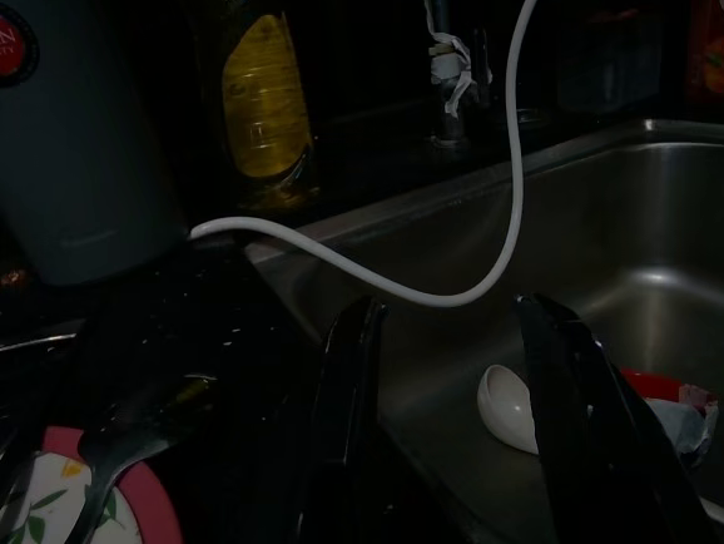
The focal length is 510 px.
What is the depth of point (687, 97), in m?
0.605
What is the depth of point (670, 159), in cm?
56.3
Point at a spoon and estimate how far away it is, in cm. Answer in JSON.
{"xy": [502, 399], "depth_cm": 45.2}
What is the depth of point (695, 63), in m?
0.577
